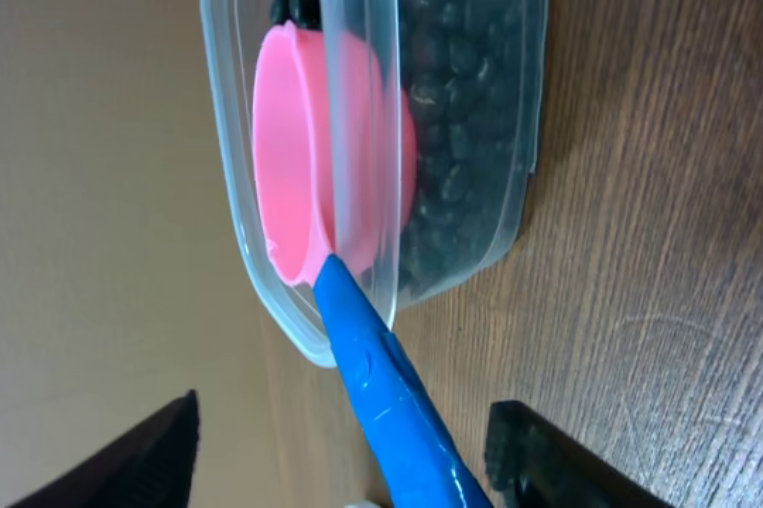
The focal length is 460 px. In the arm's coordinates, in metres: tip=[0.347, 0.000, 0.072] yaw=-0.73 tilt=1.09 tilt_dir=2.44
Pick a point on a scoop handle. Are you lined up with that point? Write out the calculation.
Scoop handle: at (431, 480)
Spot straight below the gripper: (617, 315)
Error right in the image ≈ 0.025 m (measured in the arm's xy plane; from this camera angle, the point appears left of the landing spot)
Error up in the image ≈ 0.010 m (measured in the arm's xy plane; from this camera angle, the point appears below the landing spot)
Image right, in the arm's axes = (cos(yaw), sin(yaw)) = (cos(-0.73), sin(-0.73)) = (0.745, -0.667)
Image up, in the arm's axes = (-sin(yaw), cos(yaw)) = (0.667, 0.745)
Move = error right × image right + error up × image up = 0.025 × (0.745, -0.667) + 0.010 × (0.667, 0.745) = (0.025, -0.009) m
Target = tip + move = (0.347, 0.000) + (0.025, -0.009) = (0.372, -0.009) m
Length of the move = √(0.025² + (-0.009)²) = 0.027 m
Lined up (within 0.02 m)? 0.027 ≥ 0.02, so no
